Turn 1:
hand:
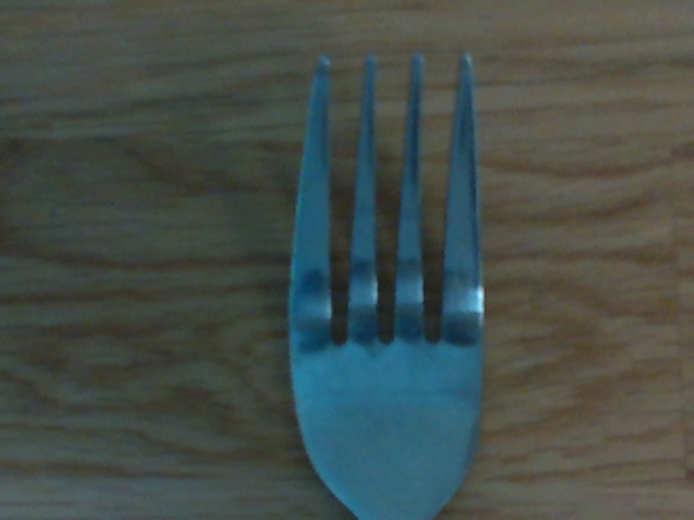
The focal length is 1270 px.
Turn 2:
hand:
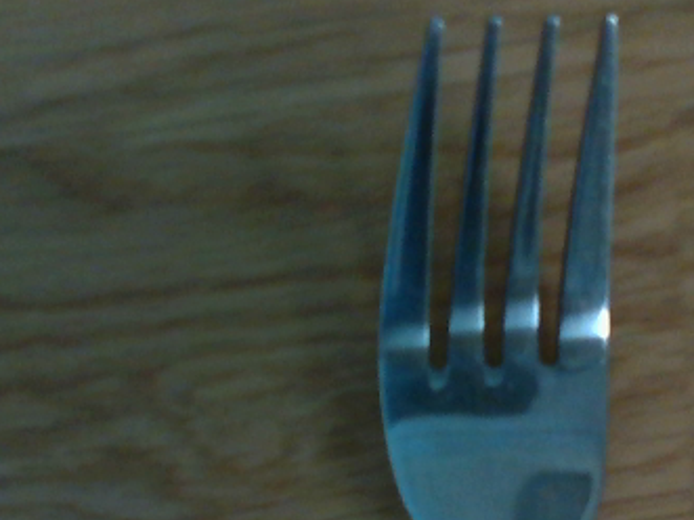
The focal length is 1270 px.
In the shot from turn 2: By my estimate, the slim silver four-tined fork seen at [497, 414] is 150 millimeters from the camera.
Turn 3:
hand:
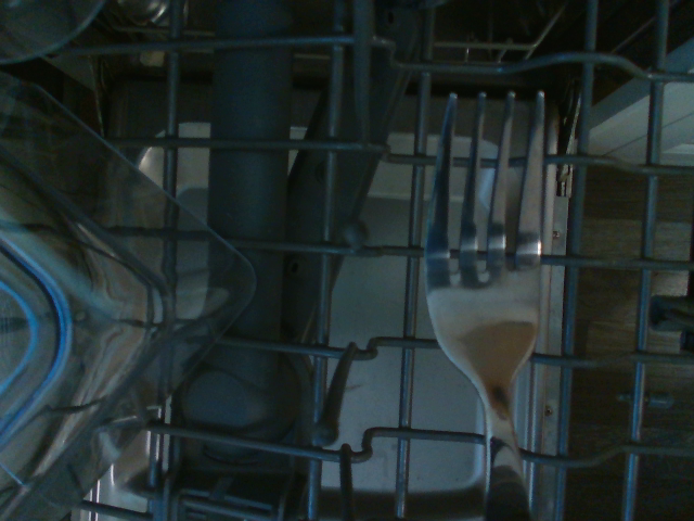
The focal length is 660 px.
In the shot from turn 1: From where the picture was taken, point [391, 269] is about 186 millimeters away.
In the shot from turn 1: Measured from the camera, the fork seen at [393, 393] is 177 millimeters away.
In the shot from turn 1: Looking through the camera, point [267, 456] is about 179 millimeters away.
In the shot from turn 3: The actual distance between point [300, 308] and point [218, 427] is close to 52 millimeters.
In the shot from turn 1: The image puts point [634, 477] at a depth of 183 millimeters.
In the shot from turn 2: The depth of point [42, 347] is 156 millimeters.
